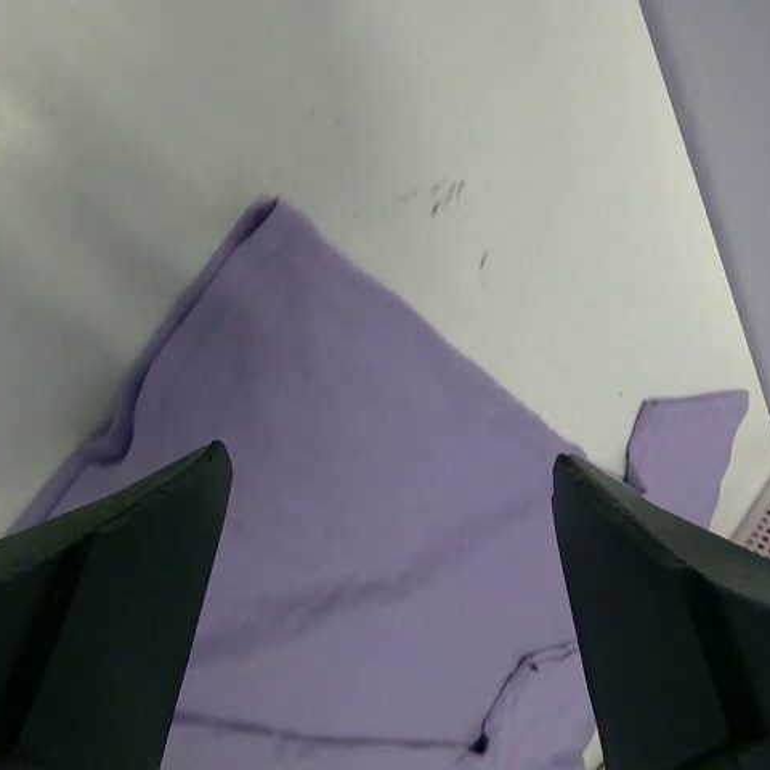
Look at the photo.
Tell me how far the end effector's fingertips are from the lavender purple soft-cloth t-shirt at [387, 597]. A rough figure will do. about 284mm
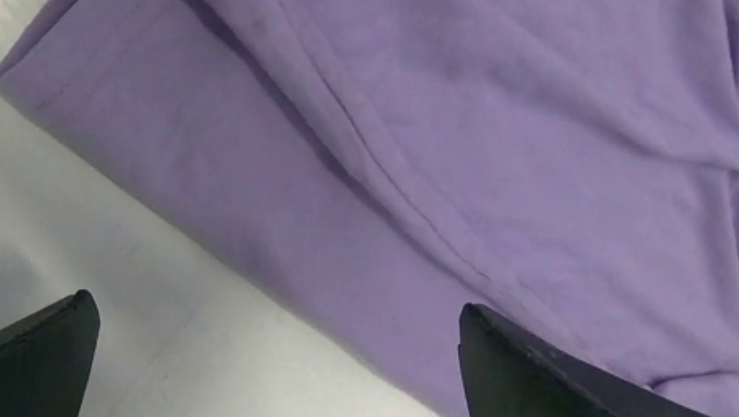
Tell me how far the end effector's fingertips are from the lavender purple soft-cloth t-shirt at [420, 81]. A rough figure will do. about 147mm
